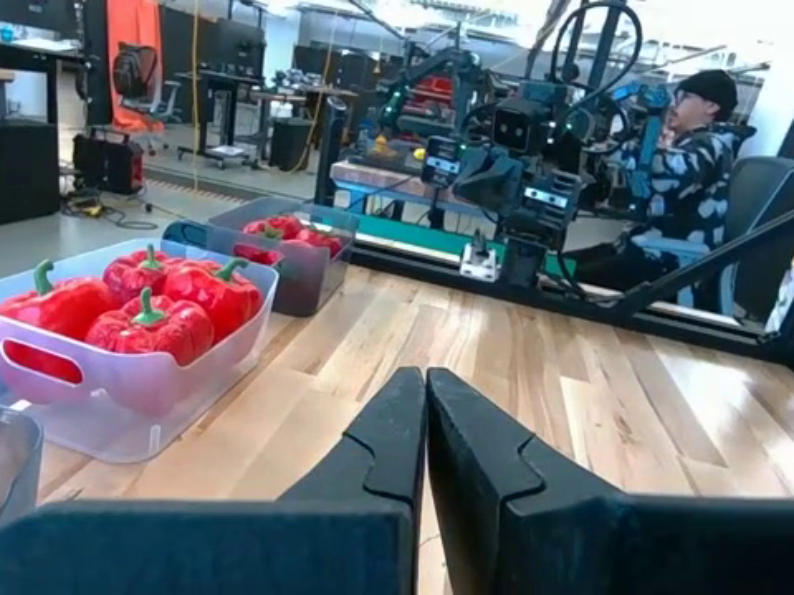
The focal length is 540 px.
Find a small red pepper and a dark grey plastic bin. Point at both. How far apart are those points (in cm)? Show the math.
Small red pepper: pixel (204, 283), depth ≈ 40.1 cm
Dark grey plastic bin: pixel (311, 271), depth ≈ 56.2 cm
Offset in the image plane ≈ 6.3 cm
Depth offset = 56.2 - 40.1 = 16.1 cm
Total distance = sqrt(offset in the image plane^2 + depth offset^2) = sqrt(6.3^2 + 16.1^2) = 17.3 cm
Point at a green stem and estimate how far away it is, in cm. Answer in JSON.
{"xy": [149, 316], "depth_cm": 33.5}
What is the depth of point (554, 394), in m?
0.512
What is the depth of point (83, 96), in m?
3.942
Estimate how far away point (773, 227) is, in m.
0.659
